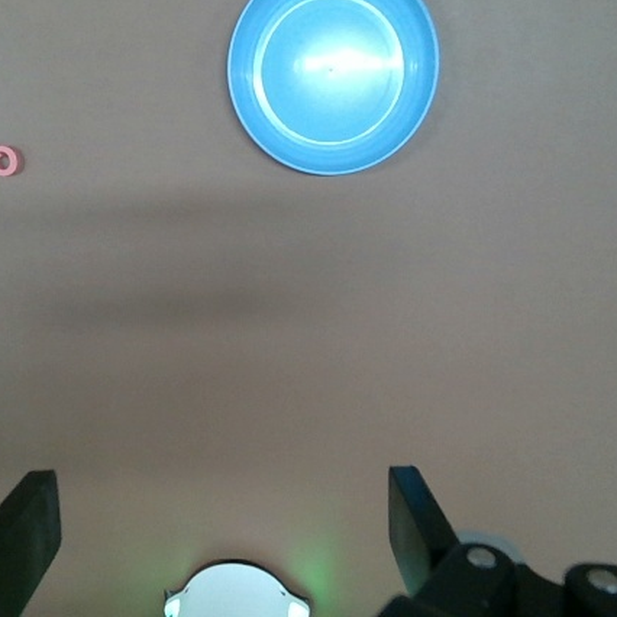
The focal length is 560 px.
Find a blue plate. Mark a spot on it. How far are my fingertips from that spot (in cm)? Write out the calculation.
Where the fingertips would meet: at (225, 475), depth ≈ 16.4 cm
Blue plate: at (335, 48), depth ≈ 53.9 cm
Ahead = object depth - fingertip depth = 53.9 - 16.4 = 37.5 cm
Right of the fingertips ≈ 8.1 cm
Down from the fingertips ≈ -27.5 cm
Total distance = √(ahead² + right² + down²) = √(37.5² + 8.1² + (-27.5)²) = 47.2 cm
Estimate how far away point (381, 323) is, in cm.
61.2
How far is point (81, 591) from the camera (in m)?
0.742
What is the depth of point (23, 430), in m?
0.682
